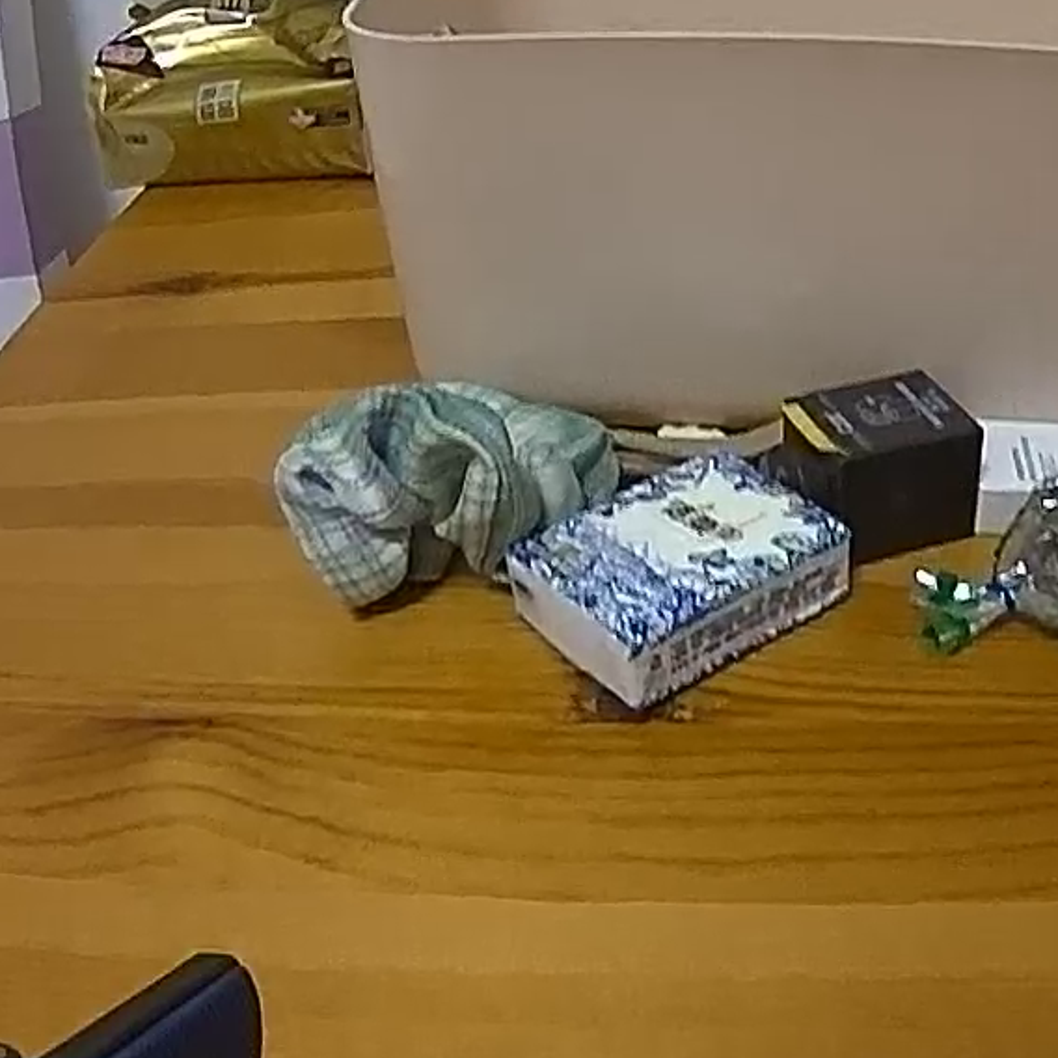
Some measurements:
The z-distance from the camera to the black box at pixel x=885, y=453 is 324 millimetres.
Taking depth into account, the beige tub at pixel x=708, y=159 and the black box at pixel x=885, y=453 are 82 millimetres apart.
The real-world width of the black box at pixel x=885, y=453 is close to 47 millimetres.
